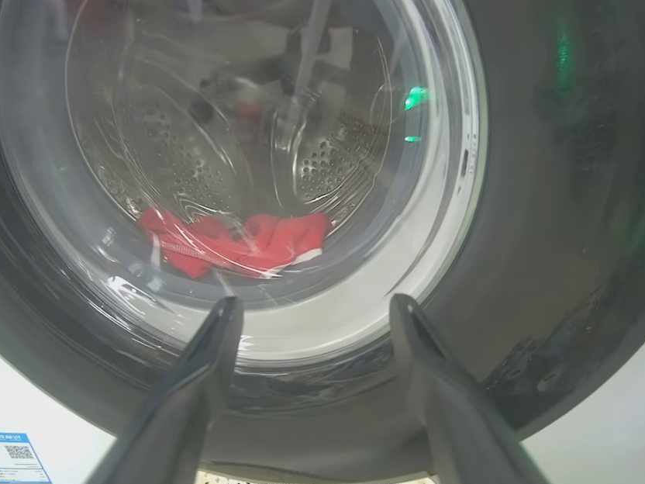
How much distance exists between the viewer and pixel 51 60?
0.268 m

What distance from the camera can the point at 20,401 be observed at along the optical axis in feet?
1.205

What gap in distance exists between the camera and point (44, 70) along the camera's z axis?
269 mm

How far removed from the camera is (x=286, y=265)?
362mm

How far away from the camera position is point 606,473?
591 millimetres

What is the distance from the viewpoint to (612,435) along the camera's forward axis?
2.186 ft
